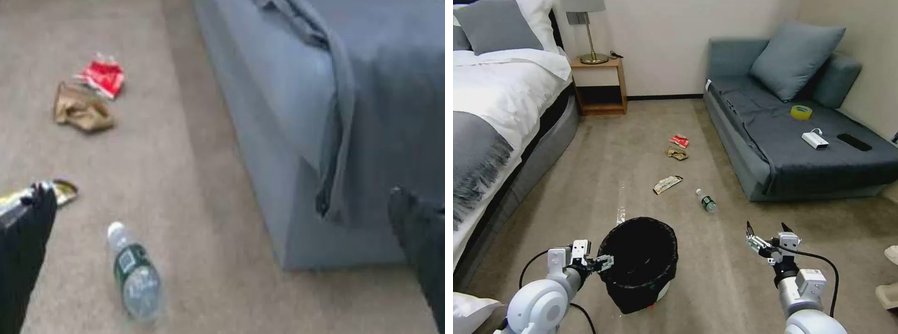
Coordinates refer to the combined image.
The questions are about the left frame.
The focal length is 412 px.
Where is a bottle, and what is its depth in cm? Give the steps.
Location: (133, 282)
Edge pixels: (118, 221), (151, 320)
Span in the image = √((151 − 118)² + (320 − 221)²) = 104 px
Physical span ≈ 16.3 cm
Depth = focal length × physical span / span in the image = 412 × 16.3 / 104 = 64.6 cm
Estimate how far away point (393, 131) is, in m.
0.526
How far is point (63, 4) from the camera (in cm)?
169.8
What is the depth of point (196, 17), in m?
1.503
